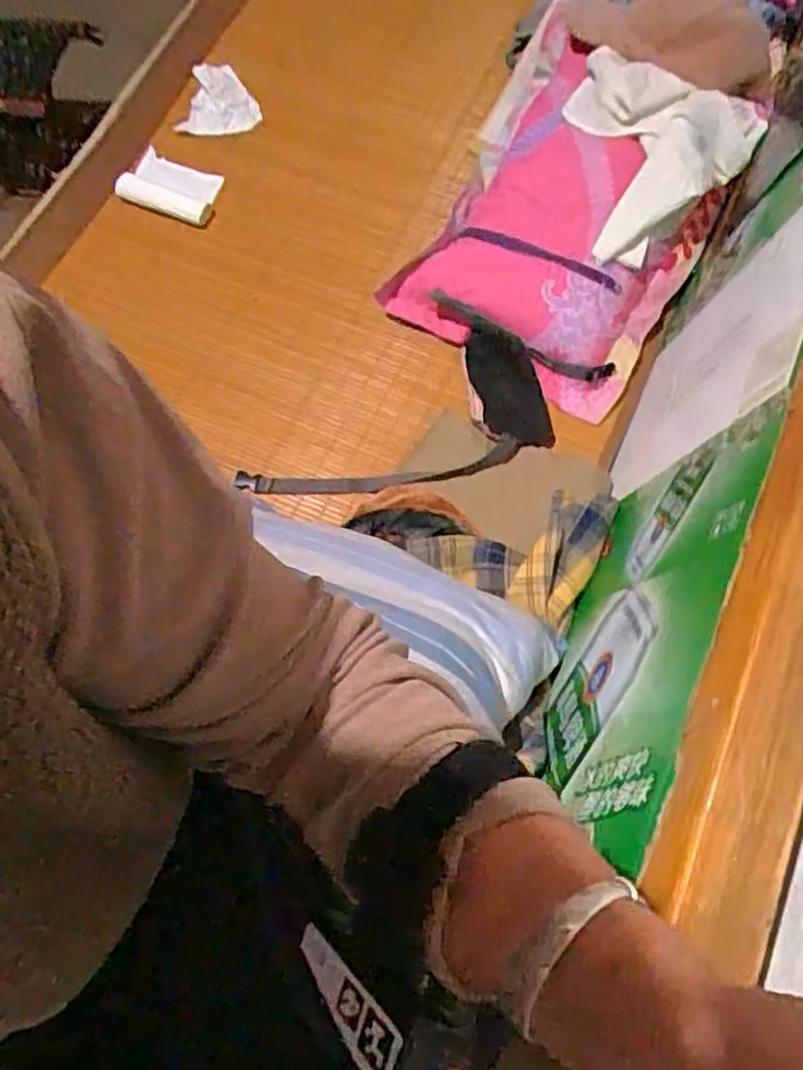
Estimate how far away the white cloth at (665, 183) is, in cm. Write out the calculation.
Endpoints: (673, 74), (601, 265)
Physical size: about 26.4 cm
Size in pixels = sqrt((673 - 601)^2 + (265 - 74)^2) = 204 px
Focal length: about 730 px
Distance = focal length * physical size / size in pixels = 730 * 26.4 / 204 = 94.5 cm
